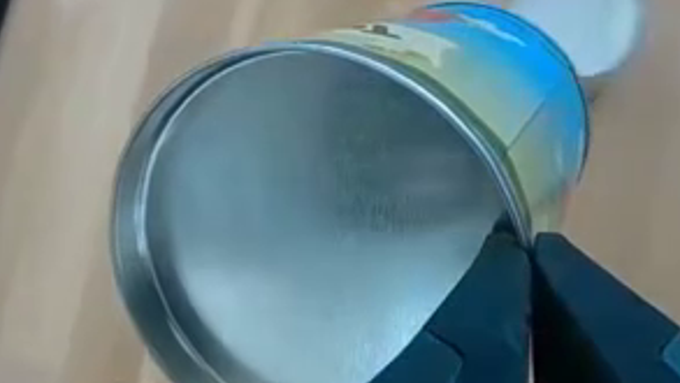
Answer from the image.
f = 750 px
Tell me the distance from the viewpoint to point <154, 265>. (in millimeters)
Approx. 136 mm.
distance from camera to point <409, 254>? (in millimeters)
Approx. 129 mm.
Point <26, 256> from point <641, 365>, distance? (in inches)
Approx. 19.0 in.
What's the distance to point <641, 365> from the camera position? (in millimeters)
Approx. 65 mm.
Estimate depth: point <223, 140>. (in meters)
Approx. 0.131 m.
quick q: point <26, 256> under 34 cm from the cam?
No.
